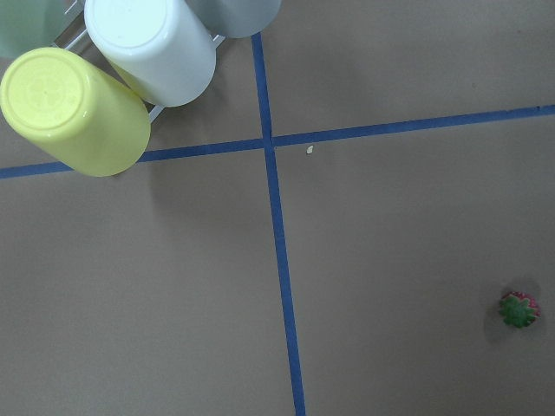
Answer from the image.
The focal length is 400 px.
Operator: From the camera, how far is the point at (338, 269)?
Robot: 38.3 centimetres
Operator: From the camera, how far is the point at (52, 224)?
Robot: 38.5 centimetres
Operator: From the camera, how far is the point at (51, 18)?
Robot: 31.6 centimetres
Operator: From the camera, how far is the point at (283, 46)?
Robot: 39.5 centimetres
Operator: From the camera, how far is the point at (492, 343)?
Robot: 37.8 centimetres
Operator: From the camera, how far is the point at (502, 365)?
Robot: 37.7 centimetres
